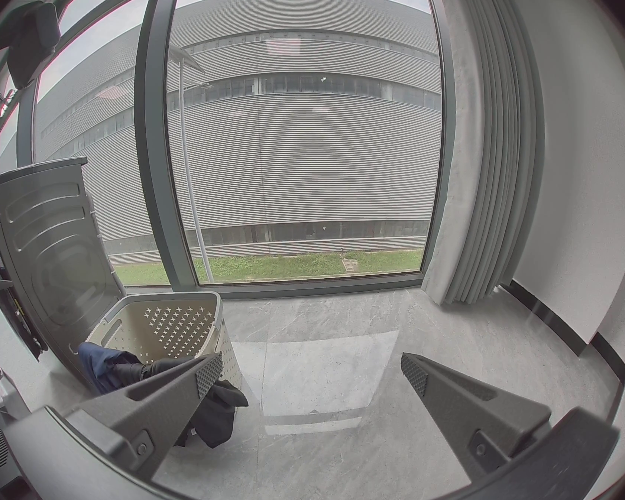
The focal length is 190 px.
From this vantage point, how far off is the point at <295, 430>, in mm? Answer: 432 millimetres
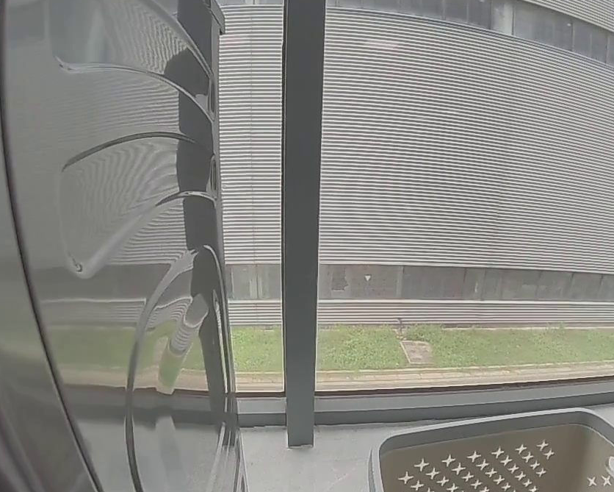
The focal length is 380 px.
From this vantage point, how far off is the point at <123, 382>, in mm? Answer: 174 millimetres
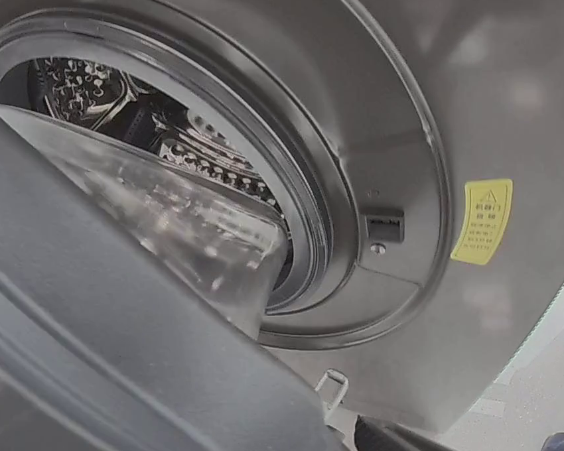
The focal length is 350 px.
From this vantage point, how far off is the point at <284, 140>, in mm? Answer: 160 millimetres
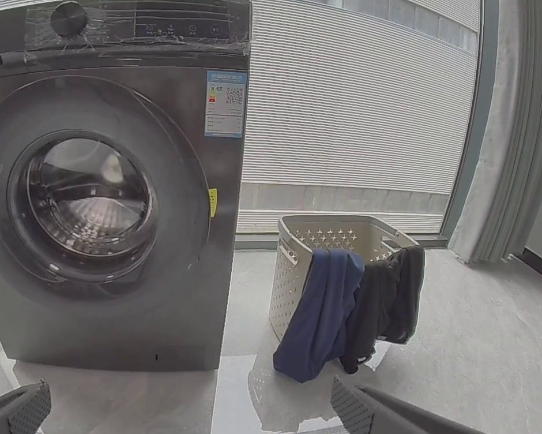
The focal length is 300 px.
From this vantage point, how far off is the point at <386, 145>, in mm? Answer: 1568 millimetres
